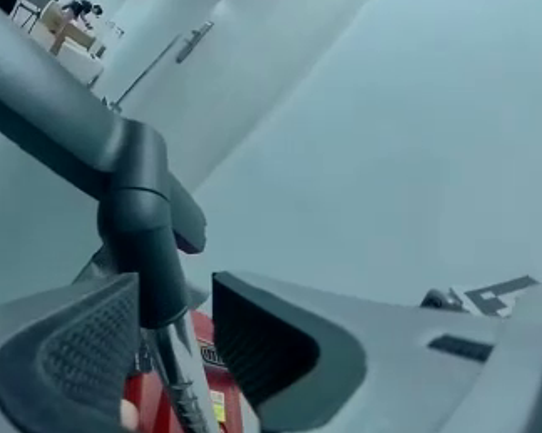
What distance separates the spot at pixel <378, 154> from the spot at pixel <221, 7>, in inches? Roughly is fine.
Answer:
Looks like 57 in.
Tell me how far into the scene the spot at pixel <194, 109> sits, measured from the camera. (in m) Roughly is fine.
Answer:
1.11 m.
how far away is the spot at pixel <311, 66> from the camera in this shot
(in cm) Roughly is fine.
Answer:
Maybe 86 cm.
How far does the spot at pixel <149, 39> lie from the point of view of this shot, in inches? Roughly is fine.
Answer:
The spot at pixel <149, 39> sits about 74 in away.
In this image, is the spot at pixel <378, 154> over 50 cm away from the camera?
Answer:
Yes.
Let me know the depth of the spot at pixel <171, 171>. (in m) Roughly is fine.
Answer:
The spot at pixel <171, 171> sits about 1.06 m away.
